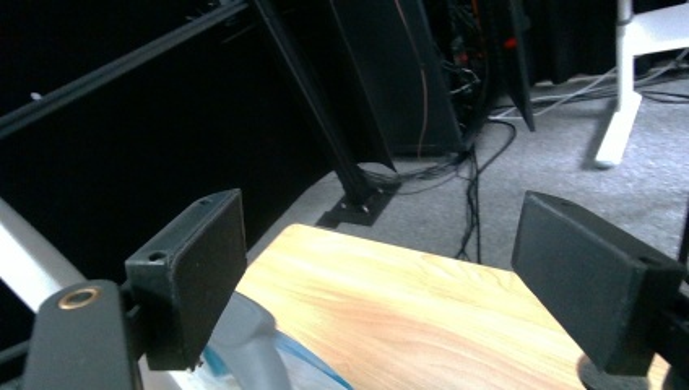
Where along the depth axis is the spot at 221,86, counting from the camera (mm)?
Roughly 1308mm from the viewpoint.
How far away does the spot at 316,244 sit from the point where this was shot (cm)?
That's 64.1cm.
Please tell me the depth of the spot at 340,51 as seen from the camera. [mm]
1352mm from the camera.
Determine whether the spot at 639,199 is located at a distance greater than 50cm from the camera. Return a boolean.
true
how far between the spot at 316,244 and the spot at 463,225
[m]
~0.913m
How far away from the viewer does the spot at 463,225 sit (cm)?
Maybe 138.9cm.
